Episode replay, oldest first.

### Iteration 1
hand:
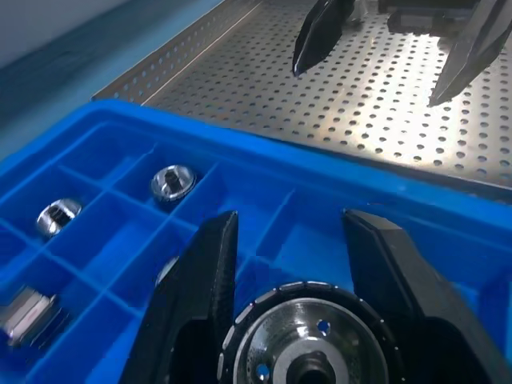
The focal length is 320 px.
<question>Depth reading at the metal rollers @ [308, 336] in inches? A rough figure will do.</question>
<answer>3 inches</answer>

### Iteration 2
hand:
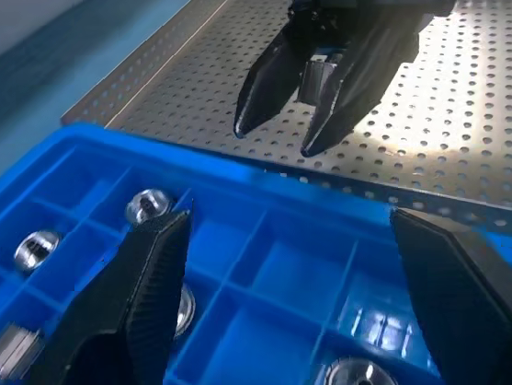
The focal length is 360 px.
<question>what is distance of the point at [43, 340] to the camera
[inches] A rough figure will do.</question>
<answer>8 inches</answer>
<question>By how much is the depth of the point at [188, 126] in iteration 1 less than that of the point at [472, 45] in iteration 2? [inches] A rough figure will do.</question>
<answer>7 inches</answer>
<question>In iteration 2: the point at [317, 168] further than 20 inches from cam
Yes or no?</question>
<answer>no</answer>
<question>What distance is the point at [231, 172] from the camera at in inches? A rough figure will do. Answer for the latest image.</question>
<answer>8 inches</answer>
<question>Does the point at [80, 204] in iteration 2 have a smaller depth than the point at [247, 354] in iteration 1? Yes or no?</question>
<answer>no</answer>
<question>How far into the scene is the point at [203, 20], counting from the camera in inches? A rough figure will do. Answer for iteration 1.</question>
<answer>16 inches</answer>
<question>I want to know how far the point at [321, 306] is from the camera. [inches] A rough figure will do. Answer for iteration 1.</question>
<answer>3 inches</answer>
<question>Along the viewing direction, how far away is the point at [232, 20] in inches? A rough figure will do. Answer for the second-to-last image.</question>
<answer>19 inches</answer>
